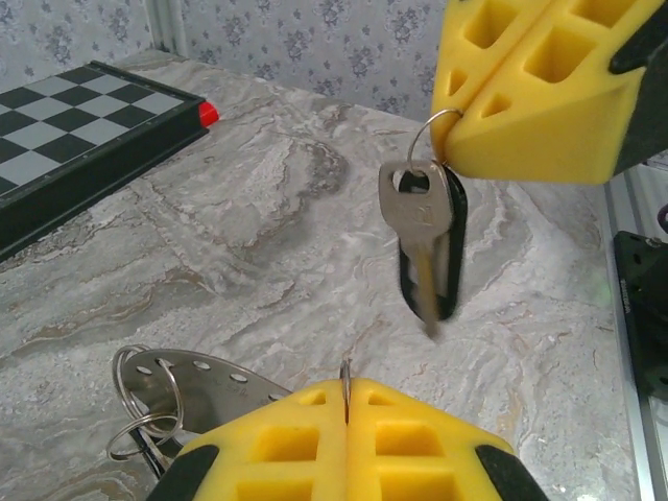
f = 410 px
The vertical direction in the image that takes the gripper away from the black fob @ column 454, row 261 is down.
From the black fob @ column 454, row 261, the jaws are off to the left as seen in the photo.
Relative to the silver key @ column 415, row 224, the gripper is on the left.
